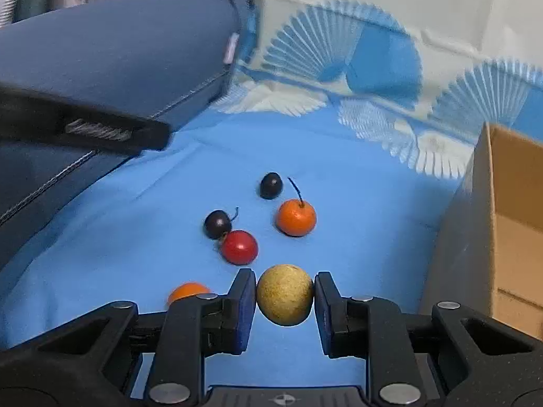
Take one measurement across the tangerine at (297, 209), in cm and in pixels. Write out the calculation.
Actual span ≈ 3.6 cm
Opposite edges: (282, 204), (316, 216)
Apparent span = sqrt((316 - 282)^2 + (216 - 204)^2) = 36 px
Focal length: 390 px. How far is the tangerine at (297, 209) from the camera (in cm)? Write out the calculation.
Depth = focal length * actual span / apparent span = 390 * 3.6 / 36 = 39.0 cm
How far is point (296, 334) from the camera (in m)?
0.304
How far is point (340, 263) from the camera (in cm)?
37.9
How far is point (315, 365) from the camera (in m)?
0.282
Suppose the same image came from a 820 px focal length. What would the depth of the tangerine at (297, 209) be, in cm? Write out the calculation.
Depth = focal length * actual span / apparent span = 820 * 3.6 / 36 = 82.0 cm
